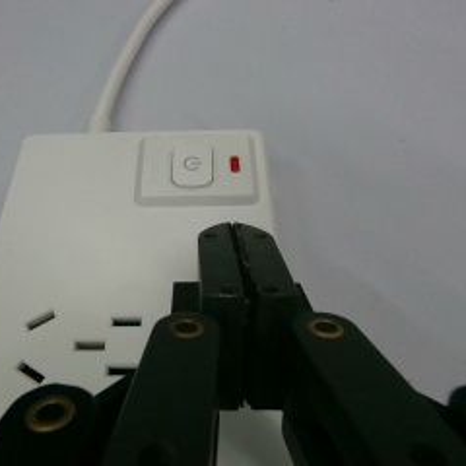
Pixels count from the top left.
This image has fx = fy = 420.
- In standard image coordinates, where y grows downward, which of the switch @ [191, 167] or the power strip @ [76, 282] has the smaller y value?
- the switch
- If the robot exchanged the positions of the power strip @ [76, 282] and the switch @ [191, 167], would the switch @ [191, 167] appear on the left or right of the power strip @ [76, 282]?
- left
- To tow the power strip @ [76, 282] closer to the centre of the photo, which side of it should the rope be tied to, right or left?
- right
